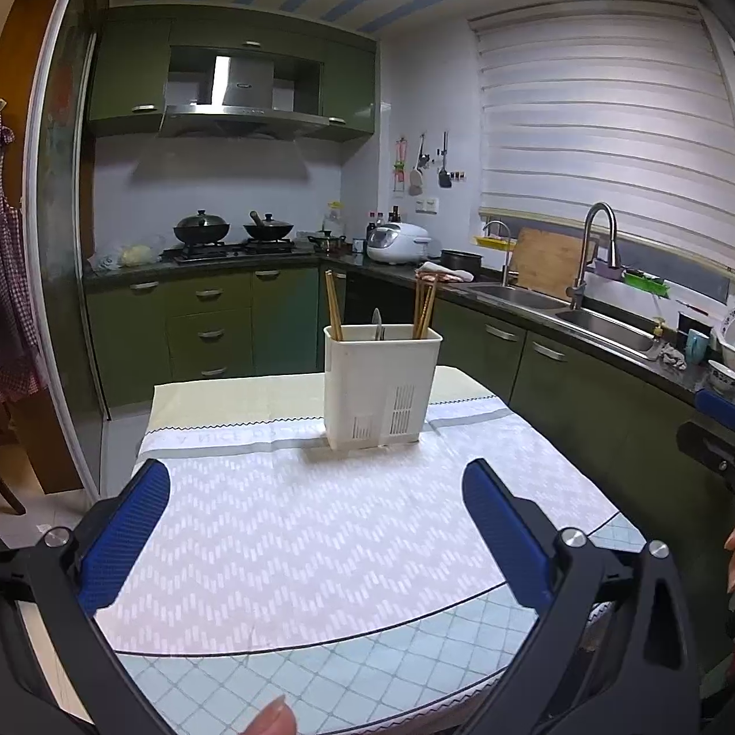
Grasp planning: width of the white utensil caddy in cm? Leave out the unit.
14.2

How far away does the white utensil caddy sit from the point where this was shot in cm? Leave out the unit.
43.8

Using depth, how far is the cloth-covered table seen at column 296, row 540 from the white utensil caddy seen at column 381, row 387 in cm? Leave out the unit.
21.1

